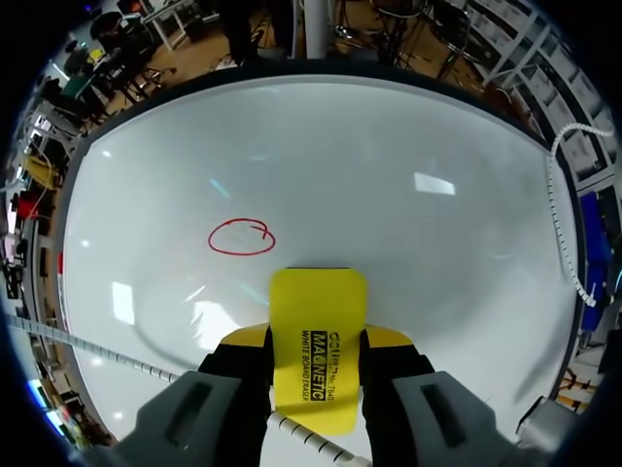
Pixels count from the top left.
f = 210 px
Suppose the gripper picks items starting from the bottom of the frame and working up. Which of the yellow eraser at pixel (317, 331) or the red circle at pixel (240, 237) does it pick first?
the yellow eraser
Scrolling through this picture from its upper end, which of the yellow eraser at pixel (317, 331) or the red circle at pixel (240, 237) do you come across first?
the red circle
